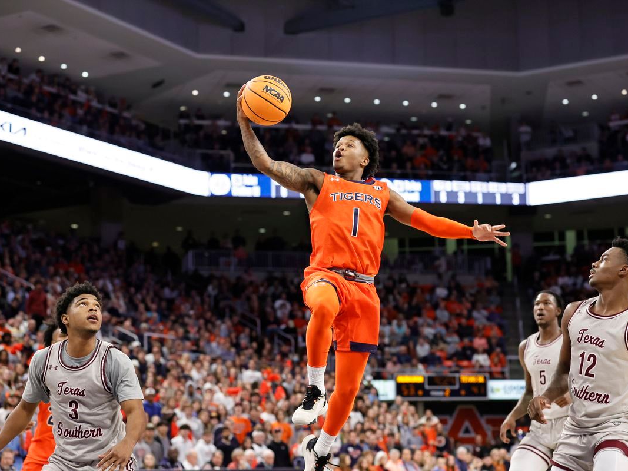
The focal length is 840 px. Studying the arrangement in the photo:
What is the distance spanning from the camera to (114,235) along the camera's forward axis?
2989 centimetres

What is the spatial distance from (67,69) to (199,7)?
5.22m

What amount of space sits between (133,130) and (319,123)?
7227 millimetres

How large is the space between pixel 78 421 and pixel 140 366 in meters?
10.8

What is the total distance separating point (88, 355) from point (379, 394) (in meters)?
17.2

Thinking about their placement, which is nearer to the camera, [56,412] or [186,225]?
[56,412]

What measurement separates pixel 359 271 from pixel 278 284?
69.6ft

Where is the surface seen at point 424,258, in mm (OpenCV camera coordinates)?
(4123, 866, 31293)

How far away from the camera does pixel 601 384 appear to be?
5907 mm

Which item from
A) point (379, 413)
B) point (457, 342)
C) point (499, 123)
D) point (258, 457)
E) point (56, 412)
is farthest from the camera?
point (499, 123)

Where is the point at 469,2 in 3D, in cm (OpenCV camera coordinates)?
(534, -800, 2876)

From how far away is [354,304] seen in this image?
662cm

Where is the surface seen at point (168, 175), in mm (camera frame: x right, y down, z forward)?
(-4431, -1814, 25642)

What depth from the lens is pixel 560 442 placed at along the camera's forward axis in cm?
613

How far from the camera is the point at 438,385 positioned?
23163 millimetres

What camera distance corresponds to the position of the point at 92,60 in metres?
26.9

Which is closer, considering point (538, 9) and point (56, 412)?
point (56, 412)

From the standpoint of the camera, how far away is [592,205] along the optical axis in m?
30.4

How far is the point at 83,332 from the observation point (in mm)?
6335

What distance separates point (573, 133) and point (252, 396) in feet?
60.7

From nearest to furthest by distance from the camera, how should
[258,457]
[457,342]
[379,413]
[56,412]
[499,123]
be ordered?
[56,412] → [258,457] → [379,413] → [457,342] → [499,123]

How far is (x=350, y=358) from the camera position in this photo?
21.8 feet

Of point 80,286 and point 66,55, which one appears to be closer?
point 80,286
